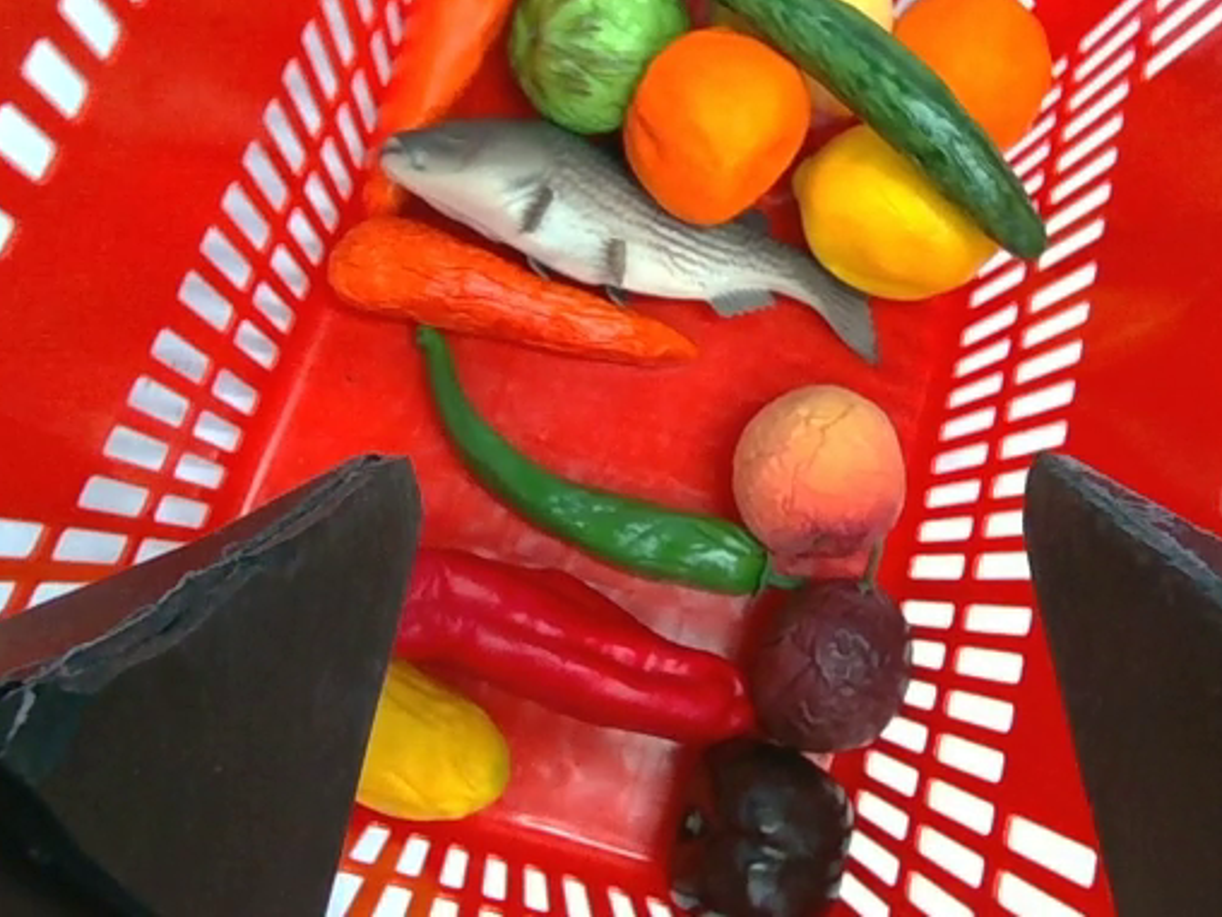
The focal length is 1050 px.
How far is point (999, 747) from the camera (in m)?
0.31
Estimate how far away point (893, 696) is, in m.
0.36
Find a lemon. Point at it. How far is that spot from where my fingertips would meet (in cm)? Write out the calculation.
Where the fingertips would meet: at (718, 480), depth ≈ 14.9 cm
Lemon: at (896, 241), depth ≈ 40.3 cm
Ahead = object depth − fingertip depth = 40.3 − 14.9 = 25.4 cm
Right of the fingertips ≈ 6.6 cm
Down from the fingertips ≈ -6.0 cm
Total distance = √(ahead² + right² + down²) = √(25.4² + 6.6² + (-6.0)²) = 26.9 cm
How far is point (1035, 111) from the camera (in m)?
0.43
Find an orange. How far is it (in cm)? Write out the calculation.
Position in the image: (718, 109)
Edge pixels: (656, 199), (769, 49)
Size in the image = √((769 − 656)² + (199 − 49)²) = 188 px
Actual size ≈ 6.8 cm
Distance from the camera = focal length × actual size / size in the image = 1050 × 6.8 / 188 = 38.0 cm
